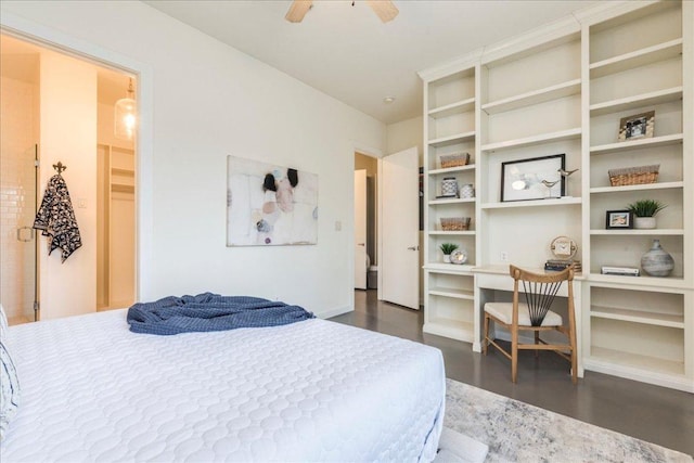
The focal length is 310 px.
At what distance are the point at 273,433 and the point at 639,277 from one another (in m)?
2.89

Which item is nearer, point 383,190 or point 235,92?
point 235,92

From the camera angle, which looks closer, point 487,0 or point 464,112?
point 487,0

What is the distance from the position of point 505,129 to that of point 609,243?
1.41m

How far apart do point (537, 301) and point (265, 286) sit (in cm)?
258

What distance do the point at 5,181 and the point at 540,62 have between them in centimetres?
575

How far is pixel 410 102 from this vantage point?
4.13 metres

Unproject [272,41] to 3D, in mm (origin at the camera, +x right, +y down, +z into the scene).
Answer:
(-687, -1756, 2836)

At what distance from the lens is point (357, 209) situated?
6.10 metres

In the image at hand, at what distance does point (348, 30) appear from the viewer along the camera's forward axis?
270cm

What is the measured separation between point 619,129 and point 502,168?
3.01 feet

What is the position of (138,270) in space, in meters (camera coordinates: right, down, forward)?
(-1.57, 0.29, 2.31)

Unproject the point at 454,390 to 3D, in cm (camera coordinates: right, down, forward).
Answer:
(74, 109, 209)

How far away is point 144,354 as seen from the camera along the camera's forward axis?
1.12 m

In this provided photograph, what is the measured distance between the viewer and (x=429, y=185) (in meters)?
3.55

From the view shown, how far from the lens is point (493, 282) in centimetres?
276

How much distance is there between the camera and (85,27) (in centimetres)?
208

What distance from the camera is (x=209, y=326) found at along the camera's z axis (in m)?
1.41

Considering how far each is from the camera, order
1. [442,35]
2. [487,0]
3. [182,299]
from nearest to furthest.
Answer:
1. [182,299]
2. [487,0]
3. [442,35]

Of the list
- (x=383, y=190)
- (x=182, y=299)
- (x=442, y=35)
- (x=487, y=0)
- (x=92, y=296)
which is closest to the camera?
(x=182, y=299)

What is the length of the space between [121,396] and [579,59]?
385cm

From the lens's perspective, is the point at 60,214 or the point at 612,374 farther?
the point at 60,214

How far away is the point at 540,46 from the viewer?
9.16 ft
